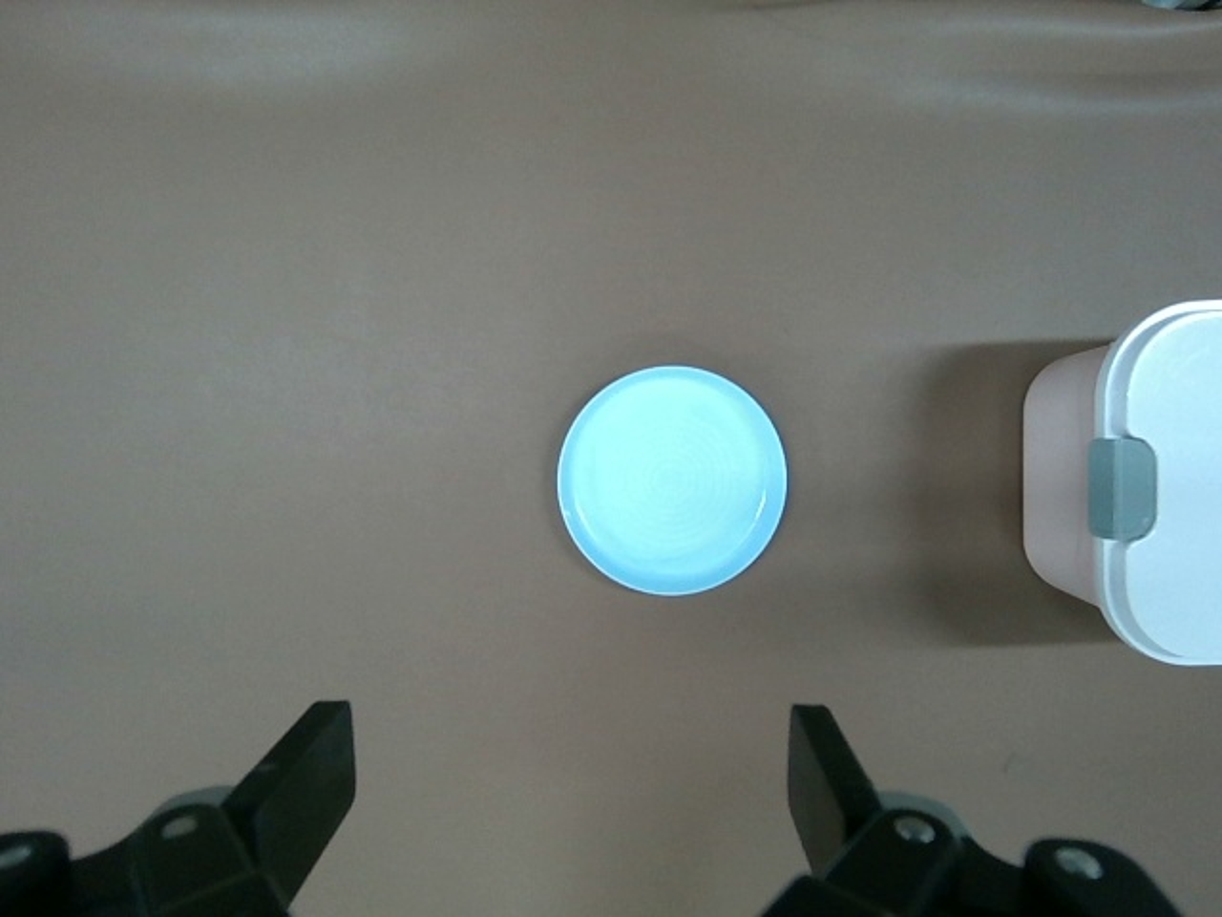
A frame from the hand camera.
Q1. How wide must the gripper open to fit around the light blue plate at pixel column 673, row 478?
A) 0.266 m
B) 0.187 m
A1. B

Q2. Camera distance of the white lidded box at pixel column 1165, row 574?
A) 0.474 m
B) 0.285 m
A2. A

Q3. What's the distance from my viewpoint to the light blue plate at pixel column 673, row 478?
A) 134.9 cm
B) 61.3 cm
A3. B

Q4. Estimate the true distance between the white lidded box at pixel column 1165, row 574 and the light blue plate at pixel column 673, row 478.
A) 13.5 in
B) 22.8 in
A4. A

